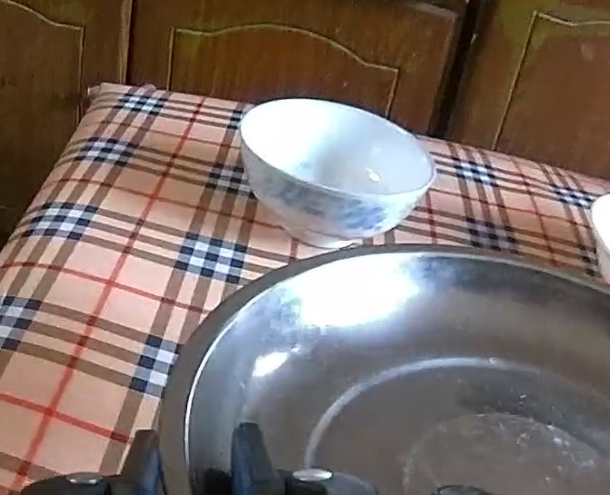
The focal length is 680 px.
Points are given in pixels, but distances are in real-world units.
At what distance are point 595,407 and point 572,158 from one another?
64.3 centimetres

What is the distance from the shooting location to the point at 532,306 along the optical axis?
0.767 ft

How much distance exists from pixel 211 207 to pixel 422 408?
290 mm

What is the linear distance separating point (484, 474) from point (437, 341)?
0.050m

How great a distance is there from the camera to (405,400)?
20.7 centimetres

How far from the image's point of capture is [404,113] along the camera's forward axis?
2.619 ft

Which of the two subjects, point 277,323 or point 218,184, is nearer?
point 277,323

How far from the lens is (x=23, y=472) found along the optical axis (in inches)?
10.23

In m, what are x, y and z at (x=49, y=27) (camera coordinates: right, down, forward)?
(-0.301, -0.272, 0.752)

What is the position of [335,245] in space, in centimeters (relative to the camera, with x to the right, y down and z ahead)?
(2.1, -0.1, 45.2)

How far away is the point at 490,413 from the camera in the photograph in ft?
0.688

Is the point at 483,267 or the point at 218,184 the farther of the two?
the point at 218,184

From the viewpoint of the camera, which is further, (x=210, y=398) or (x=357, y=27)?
(x=357, y=27)

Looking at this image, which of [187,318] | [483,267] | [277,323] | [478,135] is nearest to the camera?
[277,323]

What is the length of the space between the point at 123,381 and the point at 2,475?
8.3 cm

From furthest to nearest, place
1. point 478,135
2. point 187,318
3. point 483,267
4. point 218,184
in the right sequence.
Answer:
point 478,135 → point 218,184 → point 187,318 → point 483,267

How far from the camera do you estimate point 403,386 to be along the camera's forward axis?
0.211 m

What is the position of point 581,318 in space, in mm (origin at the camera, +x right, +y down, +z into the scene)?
(101, 24, 232)

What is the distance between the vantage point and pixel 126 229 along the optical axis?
42.2 cm

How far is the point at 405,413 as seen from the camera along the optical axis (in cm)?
20.4

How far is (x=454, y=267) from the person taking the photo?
0.763 ft

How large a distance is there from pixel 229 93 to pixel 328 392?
0.645 meters

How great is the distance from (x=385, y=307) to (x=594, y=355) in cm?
8.0
